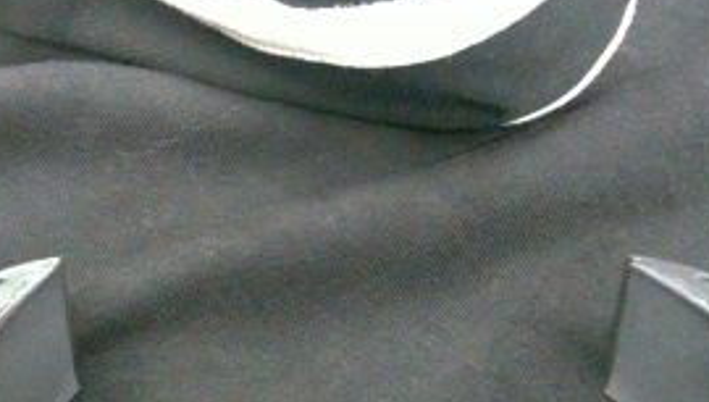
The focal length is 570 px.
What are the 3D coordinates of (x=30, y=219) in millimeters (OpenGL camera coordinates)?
(-59, -3, -99)

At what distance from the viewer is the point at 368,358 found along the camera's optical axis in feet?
0.31

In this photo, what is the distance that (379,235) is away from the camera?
0.335ft

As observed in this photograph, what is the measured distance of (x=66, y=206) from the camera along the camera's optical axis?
0.10 metres

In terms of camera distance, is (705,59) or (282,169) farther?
(705,59)

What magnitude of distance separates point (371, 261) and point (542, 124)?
59 millimetres

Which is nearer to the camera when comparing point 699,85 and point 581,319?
point 581,319

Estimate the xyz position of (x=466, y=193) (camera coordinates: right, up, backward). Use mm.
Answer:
(21, 1, -113)

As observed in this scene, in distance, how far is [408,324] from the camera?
9.8 cm

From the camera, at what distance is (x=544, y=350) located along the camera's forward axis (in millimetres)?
97

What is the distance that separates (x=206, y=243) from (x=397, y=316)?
0.116ft

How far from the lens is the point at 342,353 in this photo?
9.3 centimetres

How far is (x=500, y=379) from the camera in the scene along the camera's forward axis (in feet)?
0.31

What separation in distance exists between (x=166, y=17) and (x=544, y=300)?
0.316 feet

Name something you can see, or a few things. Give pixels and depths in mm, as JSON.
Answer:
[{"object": "black cloth", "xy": [329, 303], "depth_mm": 97}]

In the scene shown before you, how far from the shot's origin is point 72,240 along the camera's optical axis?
0.10 m

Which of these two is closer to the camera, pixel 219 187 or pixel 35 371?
pixel 35 371

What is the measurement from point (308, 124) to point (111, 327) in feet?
0.20
